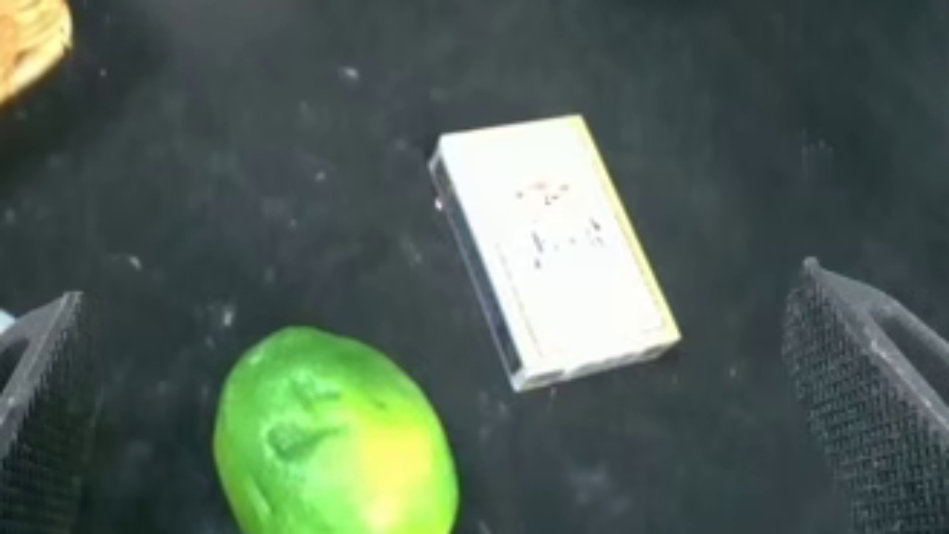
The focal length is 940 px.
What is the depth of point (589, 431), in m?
0.331
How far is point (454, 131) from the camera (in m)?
0.370
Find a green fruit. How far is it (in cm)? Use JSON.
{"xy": [330, 445], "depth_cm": 24.6}
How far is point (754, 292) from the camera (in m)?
0.372
